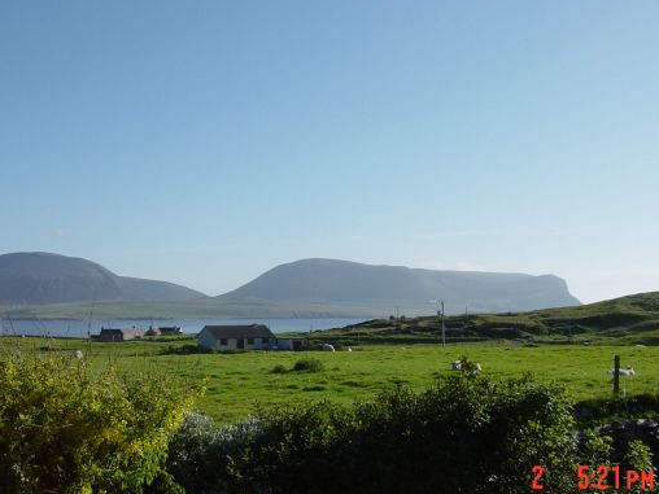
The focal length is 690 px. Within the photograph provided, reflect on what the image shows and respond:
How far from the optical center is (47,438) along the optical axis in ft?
29.5

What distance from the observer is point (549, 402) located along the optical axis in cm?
1293

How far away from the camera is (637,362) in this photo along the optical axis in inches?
1568

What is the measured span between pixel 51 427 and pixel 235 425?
5045mm

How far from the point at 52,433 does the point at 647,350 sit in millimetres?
50124

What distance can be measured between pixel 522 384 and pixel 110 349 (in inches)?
306

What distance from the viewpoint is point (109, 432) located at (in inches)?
362

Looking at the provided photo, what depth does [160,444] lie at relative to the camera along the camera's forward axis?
10397 mm

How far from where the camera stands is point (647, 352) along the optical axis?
162 ft

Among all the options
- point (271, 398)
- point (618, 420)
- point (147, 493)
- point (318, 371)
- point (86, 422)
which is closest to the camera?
point (86, 422)

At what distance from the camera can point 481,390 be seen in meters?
13.1

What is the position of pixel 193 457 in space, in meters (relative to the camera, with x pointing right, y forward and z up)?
(-2.47, 12.57, -3.83)

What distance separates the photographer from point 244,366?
46.7m

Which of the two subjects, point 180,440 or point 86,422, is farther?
point 180,440

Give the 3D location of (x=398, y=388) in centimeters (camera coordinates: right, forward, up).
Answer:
(137, 1379, -280)

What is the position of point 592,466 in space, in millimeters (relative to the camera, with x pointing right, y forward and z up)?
(5232, 14088, -4373)

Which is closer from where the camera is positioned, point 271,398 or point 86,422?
point 86,422

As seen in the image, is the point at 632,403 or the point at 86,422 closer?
the point at 86,422

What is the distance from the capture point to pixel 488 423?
41.0 feet

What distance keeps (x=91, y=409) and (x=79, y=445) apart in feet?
2.03

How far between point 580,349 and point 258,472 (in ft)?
159

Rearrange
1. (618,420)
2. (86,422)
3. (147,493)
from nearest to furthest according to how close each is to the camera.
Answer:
(86,422)
(147,493)
(618,420)

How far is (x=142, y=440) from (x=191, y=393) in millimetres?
1053
